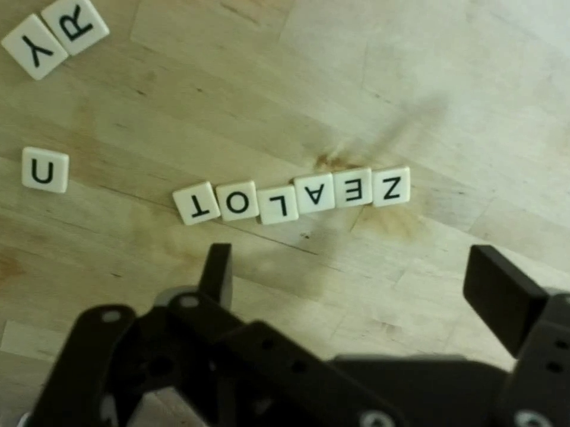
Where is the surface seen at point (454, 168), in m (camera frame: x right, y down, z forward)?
(0.084, -0.022, 0.220)

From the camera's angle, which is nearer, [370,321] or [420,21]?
[420,21]

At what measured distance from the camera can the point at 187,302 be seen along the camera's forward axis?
11.3 centimetres

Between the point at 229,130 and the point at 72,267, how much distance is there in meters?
0.109

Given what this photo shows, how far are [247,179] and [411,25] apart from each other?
0.098 metres

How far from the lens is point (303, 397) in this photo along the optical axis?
0.075 m

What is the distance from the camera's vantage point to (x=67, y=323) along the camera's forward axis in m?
0.235

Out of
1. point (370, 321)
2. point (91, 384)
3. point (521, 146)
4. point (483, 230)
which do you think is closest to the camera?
point (91, 384)

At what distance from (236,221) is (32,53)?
0.372ft

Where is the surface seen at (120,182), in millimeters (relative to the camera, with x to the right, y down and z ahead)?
(-78, -14, 202)

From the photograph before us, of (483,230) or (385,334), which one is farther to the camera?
(385,334)

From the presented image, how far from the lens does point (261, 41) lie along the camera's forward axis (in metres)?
0.182

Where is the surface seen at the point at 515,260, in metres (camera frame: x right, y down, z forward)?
(0.129, 0.026, 0.250)

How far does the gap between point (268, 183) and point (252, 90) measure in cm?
4.5

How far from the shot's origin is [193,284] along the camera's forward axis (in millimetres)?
233

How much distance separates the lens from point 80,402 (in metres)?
0.079

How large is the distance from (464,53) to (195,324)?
165mm

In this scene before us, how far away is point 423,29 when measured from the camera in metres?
0.188

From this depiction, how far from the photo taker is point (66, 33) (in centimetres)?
16.7

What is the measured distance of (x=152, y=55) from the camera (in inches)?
7.05

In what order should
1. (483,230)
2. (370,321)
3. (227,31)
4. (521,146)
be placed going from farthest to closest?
1. (370,321)
2. (483,230)
3. (521,146)
4. (227,31)

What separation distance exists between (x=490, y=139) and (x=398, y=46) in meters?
0.067

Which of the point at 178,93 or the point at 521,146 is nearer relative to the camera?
the point at 178,93
